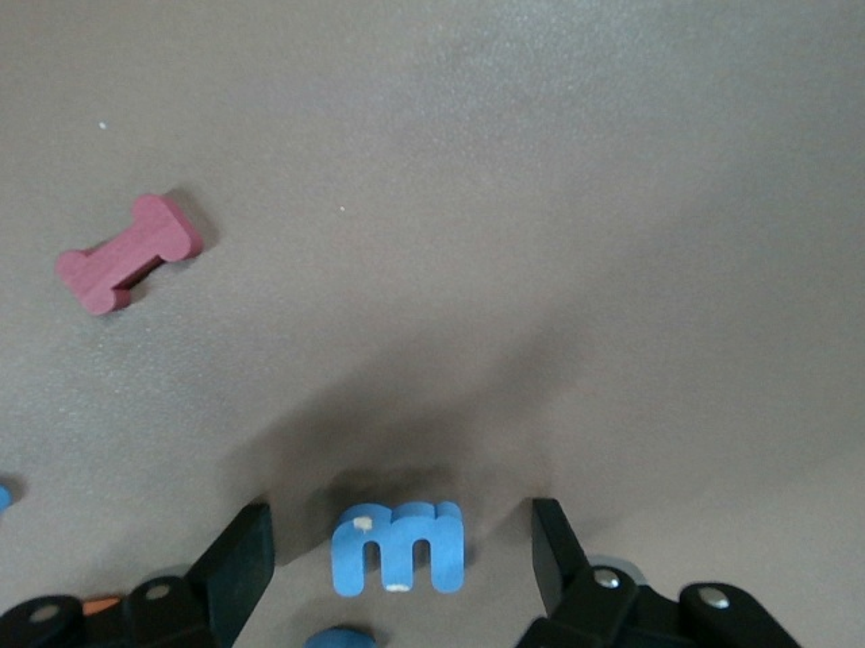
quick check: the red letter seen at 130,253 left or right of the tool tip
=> left
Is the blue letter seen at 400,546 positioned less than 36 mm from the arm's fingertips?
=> yes
